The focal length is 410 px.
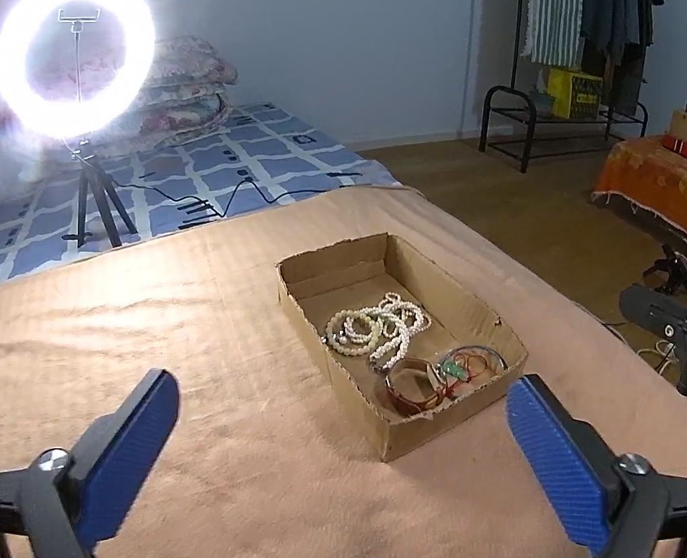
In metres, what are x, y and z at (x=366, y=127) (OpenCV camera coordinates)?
(0.117, -0.769, 1.995)

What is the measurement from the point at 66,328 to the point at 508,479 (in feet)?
1.803

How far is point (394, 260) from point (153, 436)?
471 millimetres

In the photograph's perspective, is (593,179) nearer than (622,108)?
Yes

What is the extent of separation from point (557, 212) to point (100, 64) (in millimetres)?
1620

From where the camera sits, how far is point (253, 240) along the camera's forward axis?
2.112ft

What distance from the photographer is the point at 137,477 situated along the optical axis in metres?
0.087

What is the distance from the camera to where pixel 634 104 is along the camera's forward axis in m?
1.945

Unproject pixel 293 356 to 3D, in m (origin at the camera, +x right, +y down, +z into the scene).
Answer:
(-0.055, 0.086, 0.448)

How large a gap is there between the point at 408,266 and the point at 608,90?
7.933ft

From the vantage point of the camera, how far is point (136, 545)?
257 mm

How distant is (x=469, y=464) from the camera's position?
1.102ft

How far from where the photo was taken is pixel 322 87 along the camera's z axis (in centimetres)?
176.2

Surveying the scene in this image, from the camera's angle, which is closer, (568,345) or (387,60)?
(568,345)

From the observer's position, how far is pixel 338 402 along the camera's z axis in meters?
0.396

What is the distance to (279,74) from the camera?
5.366 ft

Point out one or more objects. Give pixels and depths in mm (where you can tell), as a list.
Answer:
- tan blanket [138, 371]
- cardboard box [478, 316]: 433 mm

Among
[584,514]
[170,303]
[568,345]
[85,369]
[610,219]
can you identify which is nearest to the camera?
[584,514]
